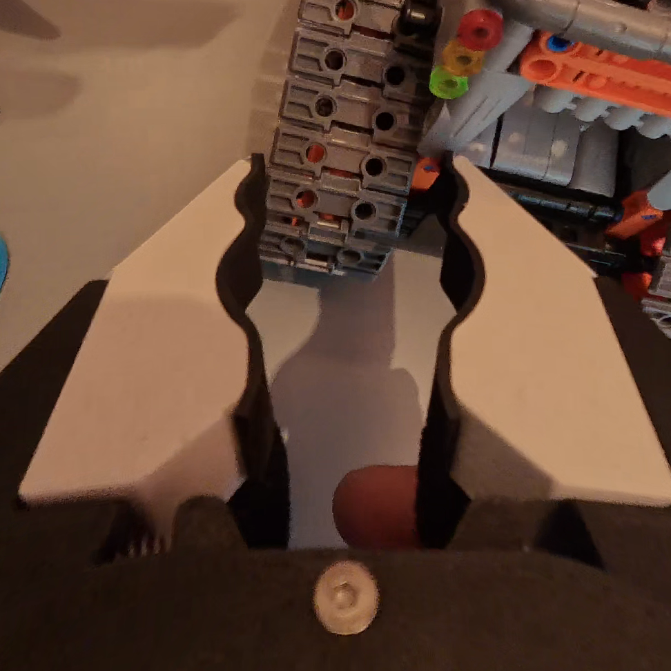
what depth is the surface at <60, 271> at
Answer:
0.176 m
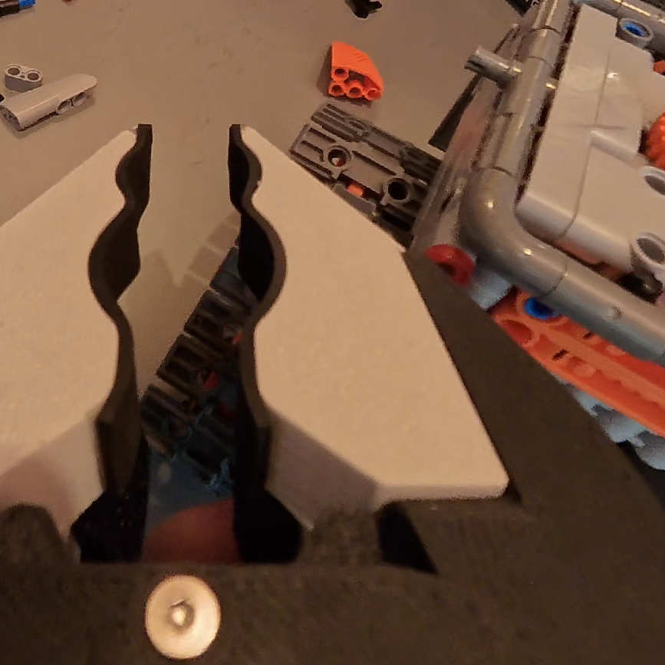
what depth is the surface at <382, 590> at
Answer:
0.060 m
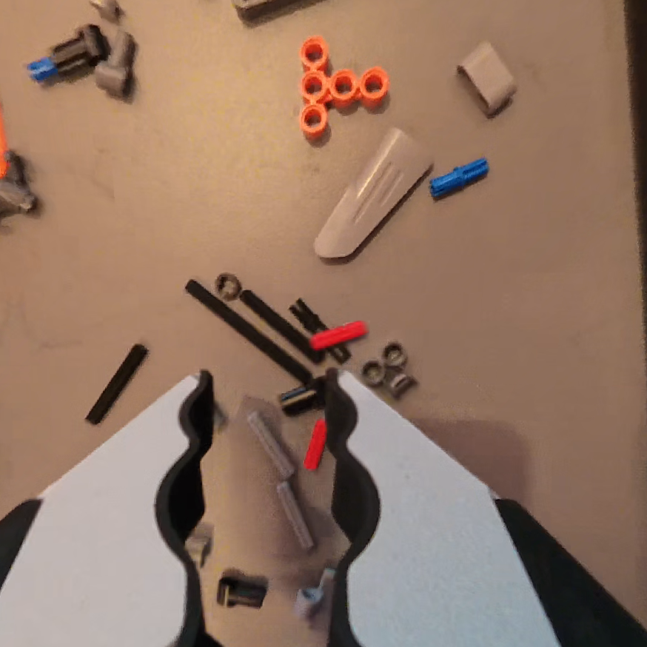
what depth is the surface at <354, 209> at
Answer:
0.178 m
